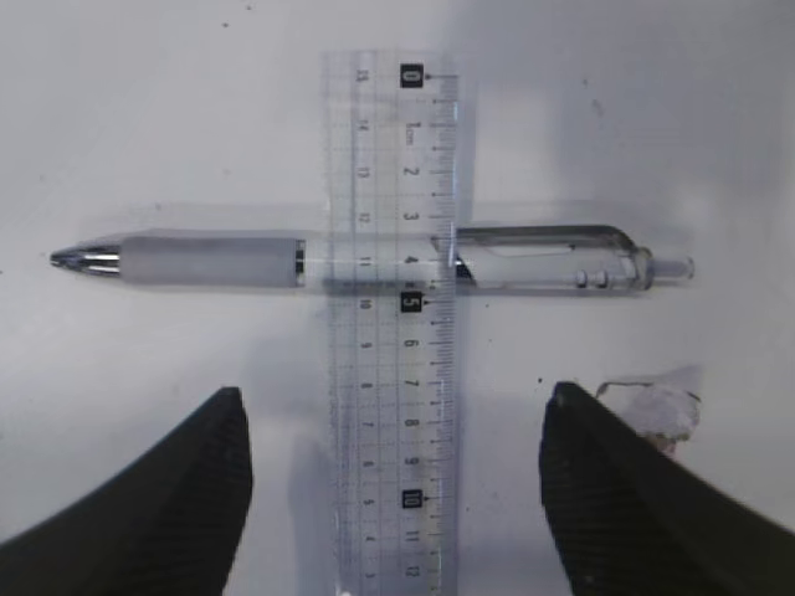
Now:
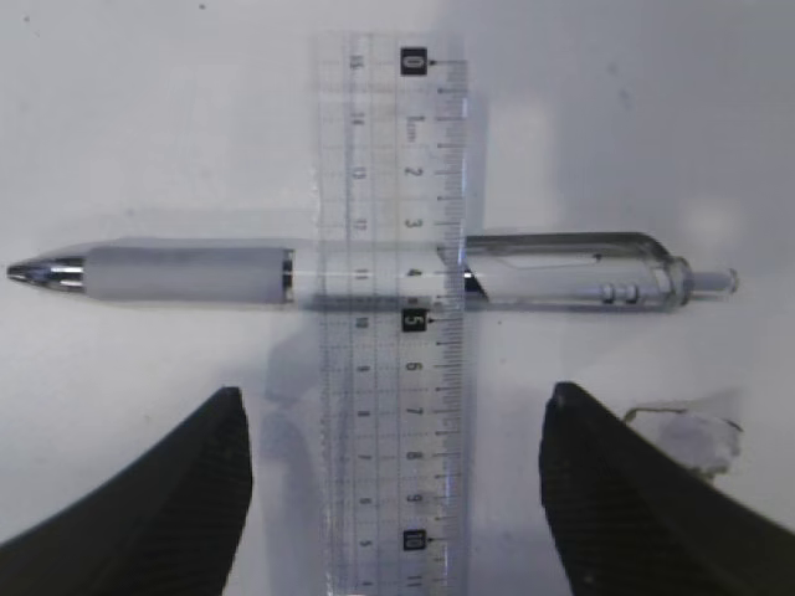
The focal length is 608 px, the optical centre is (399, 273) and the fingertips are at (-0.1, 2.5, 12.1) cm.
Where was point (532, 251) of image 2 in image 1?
[515, 242]
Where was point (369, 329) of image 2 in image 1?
[372, 310]
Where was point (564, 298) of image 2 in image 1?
[543, 283]
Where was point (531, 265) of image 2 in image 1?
[514, 254]
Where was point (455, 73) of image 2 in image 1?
[447, 86]
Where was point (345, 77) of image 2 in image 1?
[352, 89]
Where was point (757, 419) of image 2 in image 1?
[714, 391]
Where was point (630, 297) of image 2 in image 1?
[600, 282]
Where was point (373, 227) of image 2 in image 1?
[375, 220]
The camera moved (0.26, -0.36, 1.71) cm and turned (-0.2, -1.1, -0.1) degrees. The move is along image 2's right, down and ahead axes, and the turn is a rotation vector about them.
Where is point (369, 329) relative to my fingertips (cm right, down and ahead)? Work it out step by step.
In image 1: (372, 310)
Lens distortion: small
Corrected for the turn = (372, 310) rotated by (0.2, 1.1, 0.1) degrees = (384, 308)
Shift in y = 308 − 329 = -21 px
Pixels from centre = 308 − 273 = 35 px
Depth = (focal length × move down − pixels from centre × move ahead) ÷ shift = (608 × (-0.36) − 35 × 1.71) ÷ (-21) = (-218.88 − 59.85) ÷ (-21) = -278.73 ÷ (-21) = 13.3 cm
Right of the camera = (x − centre x) × depth ÷ focal length = (369 − 399) × 13.3 ÷ 608 = -0.7 cm
Down from the camera = (y − centre y) × depth ÷ focal length = (329 − 273) × 13.3 ÷ 608 = 1.2 cm
From the fingertips = (right, down, depth) − fingertips = (-0.7, 1.2, 13.3) − (-0.1, 2.5, 12.1) = (-0.6, -1.3, 1.2) cm
Is that point where the fingertips would close? no
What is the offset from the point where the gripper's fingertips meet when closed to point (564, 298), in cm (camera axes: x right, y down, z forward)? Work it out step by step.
In image 1: (543, 283)
Lens distortion: small
Corrected for the turn = (543, 283) rotated by (0.2, 1.1, 0.1) degrees = (555, 281)
Shift in y = 281 − 298 = -17 px
Pixels from centre = 281 − 273 = 8 px
Depth = (focal length × move down − pixels from centre × move ahead) ÷ shift = (608 × (-0.36) − 8 × 1.71) ÷ (-17) = (-218.88 − 13.68) ÷ (-17) = -232.56 ÷ (-17) = 13.7 cm
Right of the camera = (x − centre x) × depth ÷ focal length = (564 − 399) × 13.7 ÷ 608 = 3.7 cm
Down from the camera = (y − centre y) × depth ÷ focal length = (298 − 273) × 13.7 ÷ 608 = 0.6 cm
From the fingertips = (right, down, depth) − fingertips = (3.7, 0.6, 13.7) − (-0.1, 2.5, 12.1) = (3.8, -1.9, 1.6) cm
Is that point where the fingertips would close? no
